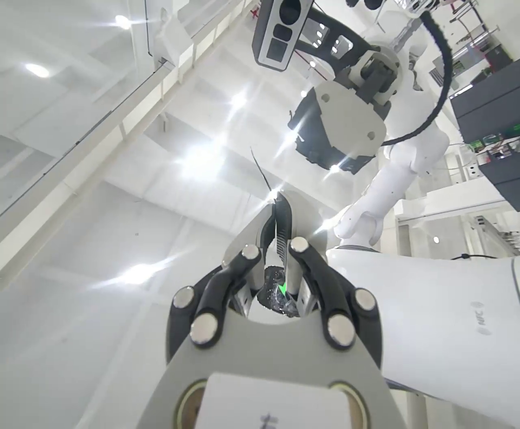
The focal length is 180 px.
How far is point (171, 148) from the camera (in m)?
5.045
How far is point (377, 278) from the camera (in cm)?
37.7
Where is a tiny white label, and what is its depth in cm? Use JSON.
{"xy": [233, 401], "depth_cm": 4.6}
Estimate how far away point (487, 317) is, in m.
0.234
